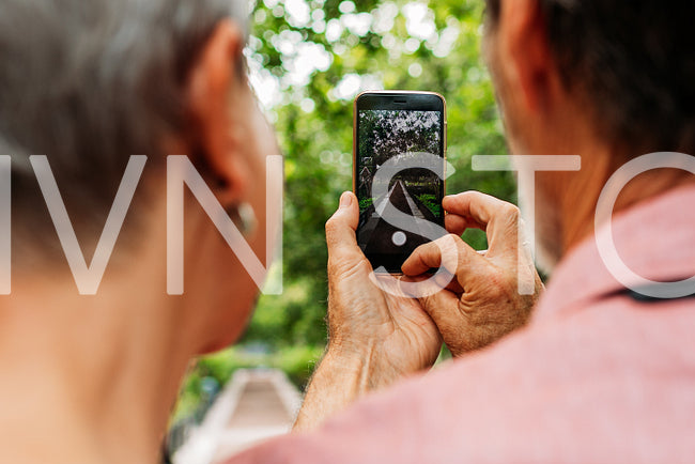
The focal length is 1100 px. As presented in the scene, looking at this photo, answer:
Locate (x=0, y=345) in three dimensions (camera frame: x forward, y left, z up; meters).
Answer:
(0.95, 0.30, -0.10)

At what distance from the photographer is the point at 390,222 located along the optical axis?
7.08ft

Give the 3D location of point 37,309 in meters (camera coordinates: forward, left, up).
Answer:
(0.96, 0.27, -0.07)

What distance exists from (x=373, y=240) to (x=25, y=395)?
4.21 feet

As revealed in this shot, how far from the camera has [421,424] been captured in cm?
98

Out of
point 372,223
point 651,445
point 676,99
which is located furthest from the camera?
point 372,223

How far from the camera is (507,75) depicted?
1217 mm

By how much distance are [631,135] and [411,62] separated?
39.7ft

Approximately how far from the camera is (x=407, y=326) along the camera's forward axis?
2.25m

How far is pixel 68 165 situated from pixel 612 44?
535 millimetres

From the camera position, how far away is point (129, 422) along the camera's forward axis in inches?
40.0

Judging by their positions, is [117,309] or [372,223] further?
[372,223]

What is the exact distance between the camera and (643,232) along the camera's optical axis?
1082 millimetres

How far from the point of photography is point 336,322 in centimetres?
221

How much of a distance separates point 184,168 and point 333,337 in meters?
1.21

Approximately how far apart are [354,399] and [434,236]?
1.18 feet

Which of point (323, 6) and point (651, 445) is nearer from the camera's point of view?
point (651, 445)

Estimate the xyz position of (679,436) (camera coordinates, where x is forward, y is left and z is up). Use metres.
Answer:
(0.93, -0.28, -0.17)

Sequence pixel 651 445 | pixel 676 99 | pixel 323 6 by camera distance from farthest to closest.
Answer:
pixel 323 6 → pixel 676 99 → pixel 651 445

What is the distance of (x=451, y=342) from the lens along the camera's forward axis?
2.25m

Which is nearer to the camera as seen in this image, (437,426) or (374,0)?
(437,426)

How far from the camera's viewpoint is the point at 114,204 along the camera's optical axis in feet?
3.25

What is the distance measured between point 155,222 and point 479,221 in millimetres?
1328
